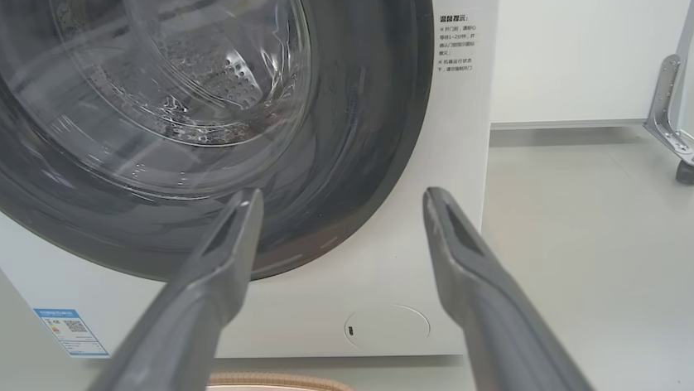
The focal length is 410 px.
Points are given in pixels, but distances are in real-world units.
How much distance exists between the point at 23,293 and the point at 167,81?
14.51 inches

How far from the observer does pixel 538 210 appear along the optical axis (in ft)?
2.892

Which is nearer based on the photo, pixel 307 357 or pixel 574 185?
pixel 307 357

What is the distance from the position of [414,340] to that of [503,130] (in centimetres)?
74.1

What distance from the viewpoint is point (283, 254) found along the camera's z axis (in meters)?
0.435

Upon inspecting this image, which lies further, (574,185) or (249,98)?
(574,185)

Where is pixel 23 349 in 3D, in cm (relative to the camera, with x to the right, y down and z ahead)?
(-57.6, 27.4, 72.7)

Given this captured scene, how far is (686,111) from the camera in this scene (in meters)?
1.181

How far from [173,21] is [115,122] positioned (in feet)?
0.420

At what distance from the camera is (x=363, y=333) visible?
0.548m

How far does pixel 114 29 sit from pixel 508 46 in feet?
2.716

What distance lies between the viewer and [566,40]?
0.910m

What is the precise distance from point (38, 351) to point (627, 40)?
4.421 feet

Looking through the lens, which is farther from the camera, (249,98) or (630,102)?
(630,102)

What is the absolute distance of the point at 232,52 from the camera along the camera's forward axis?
1.296 ft

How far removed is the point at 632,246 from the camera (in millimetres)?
757

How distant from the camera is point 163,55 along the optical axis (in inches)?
15.90

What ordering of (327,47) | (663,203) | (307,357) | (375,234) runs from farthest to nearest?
(663,203) → (307,357) → (375,234) → (327,47)

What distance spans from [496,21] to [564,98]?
78.5 centimetres

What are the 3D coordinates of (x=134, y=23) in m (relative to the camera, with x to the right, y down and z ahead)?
(-0.201, -0.163, 0.388)

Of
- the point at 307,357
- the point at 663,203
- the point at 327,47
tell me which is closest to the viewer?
the point at 327,47

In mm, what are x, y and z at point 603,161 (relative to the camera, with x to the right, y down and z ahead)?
(656, -86, 1020)

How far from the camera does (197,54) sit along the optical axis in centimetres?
40.1
